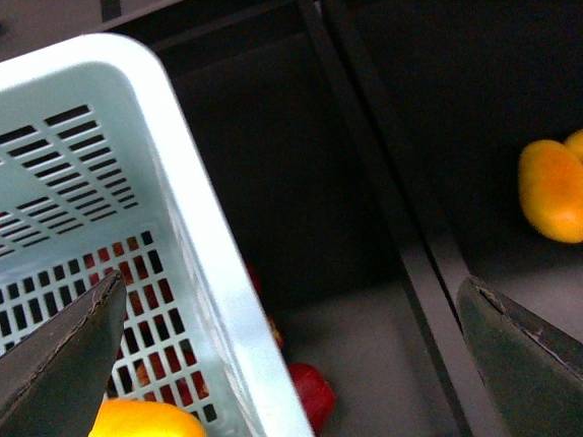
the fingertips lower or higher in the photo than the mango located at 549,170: lower
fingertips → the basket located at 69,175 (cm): 21.8
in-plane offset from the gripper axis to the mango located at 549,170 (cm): 29.1 right, then 11.2 down
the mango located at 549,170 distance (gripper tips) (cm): 43.0
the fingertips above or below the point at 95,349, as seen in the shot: above
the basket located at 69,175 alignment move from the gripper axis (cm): 13.4 left, then 5.2 down
